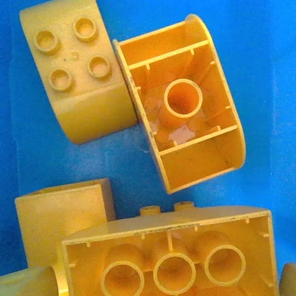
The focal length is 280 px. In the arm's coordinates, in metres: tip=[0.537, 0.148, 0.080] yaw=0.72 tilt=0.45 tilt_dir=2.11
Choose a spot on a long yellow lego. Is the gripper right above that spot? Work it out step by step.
Long yellow lego: pixel (166, 280)
Where the gripper would land: (170, 279)
Offset right in the image ≈ -0.001 m
Offset up in the image ≈ 0.002 m
Image right, in the arm's axes = (cos(yaw), sin(yaw)) = (cos(0.72), sin(0.72)) = (0.752, 0.659)
Image up, in the arm's axes = (-sin(yaw), cos(yaw)) = (-0.659, 0.752)
Move = offset right · image right + offset up · image up = -0.001 · (0.752, 0.659) + 0.002 · (-0.659, 0.752) = (-0.002, 0.001) m
Target = tip + move = (0.537, 0.148) + (-0.002, 0.001) = (0.535, 0.149) m
Distance to move = √((-0.002)² + 0.001²) = 0.002 m
Lined up (within 0.02 m)? 0.002 < 0.02, so yes
